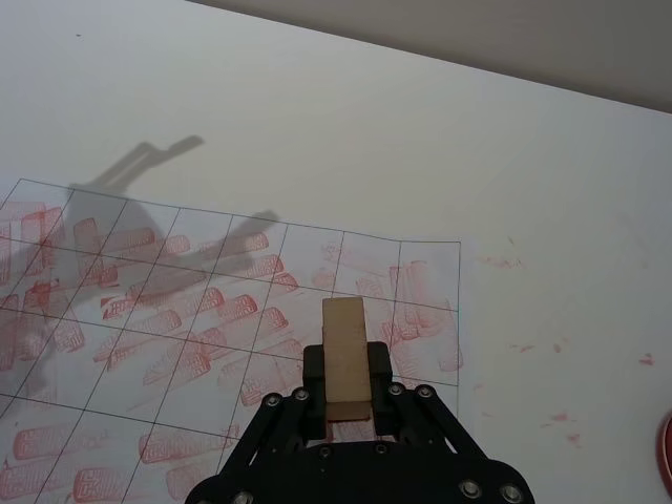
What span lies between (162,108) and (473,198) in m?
0.22

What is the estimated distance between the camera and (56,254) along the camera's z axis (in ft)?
0.77

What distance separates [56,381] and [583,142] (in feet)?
1.13

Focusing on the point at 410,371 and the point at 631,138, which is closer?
the point at 410,371

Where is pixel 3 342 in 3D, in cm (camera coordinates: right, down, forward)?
(-17.3, 4.7, 21.1)

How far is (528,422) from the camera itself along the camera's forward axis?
0.20 meters

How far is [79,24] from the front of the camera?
12.57 inches

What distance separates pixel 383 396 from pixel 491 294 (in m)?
0.11

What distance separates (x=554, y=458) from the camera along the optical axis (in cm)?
19.3

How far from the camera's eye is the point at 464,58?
35.4 cm

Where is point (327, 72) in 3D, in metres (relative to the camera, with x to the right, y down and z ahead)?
(-0.008, -0.131, 0.302)

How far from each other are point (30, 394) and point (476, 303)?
23.1 centimetres

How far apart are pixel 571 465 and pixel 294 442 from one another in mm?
144

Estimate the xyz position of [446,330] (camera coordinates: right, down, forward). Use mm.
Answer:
(57, 41, 218)

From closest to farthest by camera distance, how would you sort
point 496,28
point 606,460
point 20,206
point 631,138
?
point 606,460 < point 20,206 < point 631,138 < point 496,28

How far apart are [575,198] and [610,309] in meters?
0.07

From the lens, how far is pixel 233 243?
0.24 meters

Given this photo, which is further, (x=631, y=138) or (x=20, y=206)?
(x=631, y=138)

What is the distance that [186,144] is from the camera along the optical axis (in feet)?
0.88

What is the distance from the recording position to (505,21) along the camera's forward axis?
1.062ft

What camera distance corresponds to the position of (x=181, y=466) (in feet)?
0.61

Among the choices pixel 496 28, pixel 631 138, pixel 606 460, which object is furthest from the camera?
pixel 496 28
